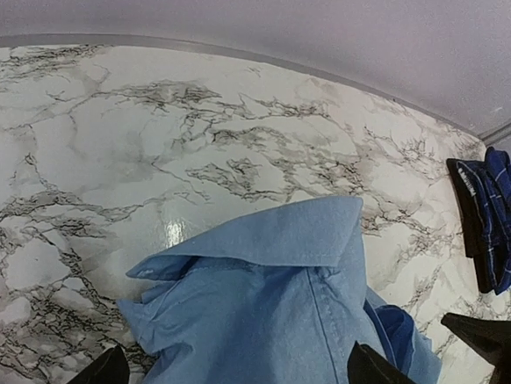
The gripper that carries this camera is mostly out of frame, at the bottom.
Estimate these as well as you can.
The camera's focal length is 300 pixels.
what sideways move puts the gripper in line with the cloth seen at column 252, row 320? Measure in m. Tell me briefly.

Close to 0.008 metres right.

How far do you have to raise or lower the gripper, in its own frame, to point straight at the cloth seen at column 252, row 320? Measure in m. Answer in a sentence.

Go 0.030 metres down.

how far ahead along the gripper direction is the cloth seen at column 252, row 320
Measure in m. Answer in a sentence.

It's 0.053 metres.

